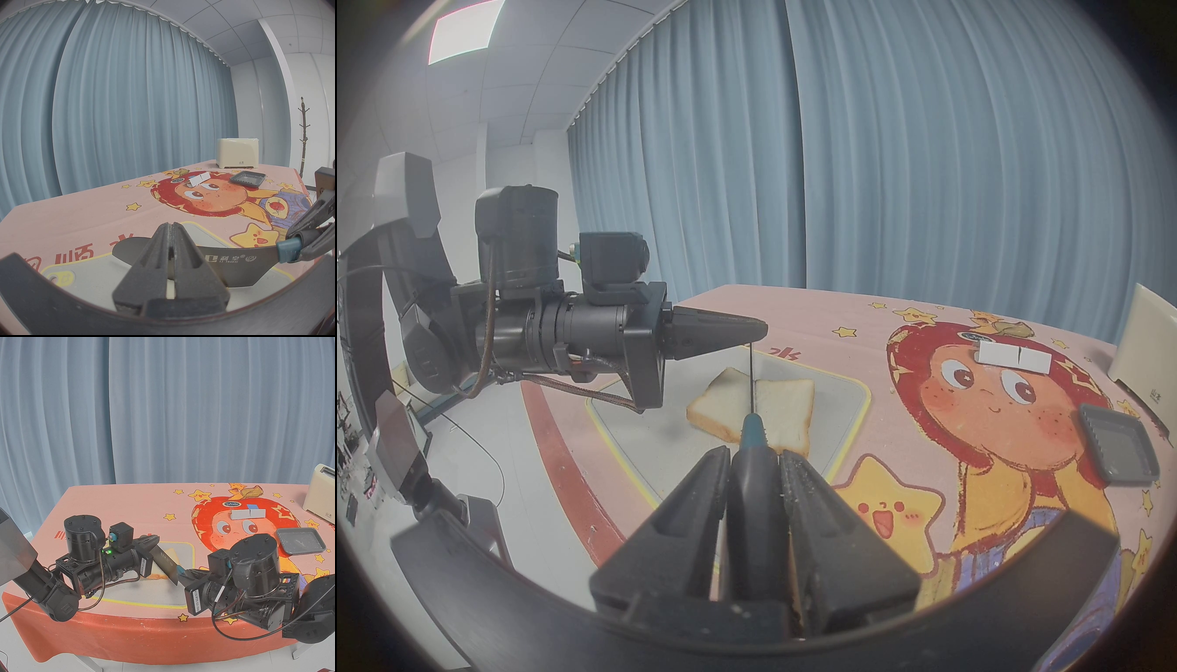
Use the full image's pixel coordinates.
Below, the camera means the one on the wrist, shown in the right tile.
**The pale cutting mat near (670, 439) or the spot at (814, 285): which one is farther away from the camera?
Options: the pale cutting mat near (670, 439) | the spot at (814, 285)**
the spot at (814, 285)

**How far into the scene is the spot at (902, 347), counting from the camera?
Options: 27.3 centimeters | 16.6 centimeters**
27.3 centimeters

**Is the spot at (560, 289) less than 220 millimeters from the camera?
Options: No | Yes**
Yes

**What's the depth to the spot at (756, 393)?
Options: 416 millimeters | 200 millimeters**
200 millimeters

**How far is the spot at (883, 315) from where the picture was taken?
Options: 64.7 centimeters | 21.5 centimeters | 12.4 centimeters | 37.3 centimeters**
37.3 centimeters

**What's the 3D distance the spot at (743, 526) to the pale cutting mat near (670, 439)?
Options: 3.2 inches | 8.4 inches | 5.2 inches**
5.2 inches

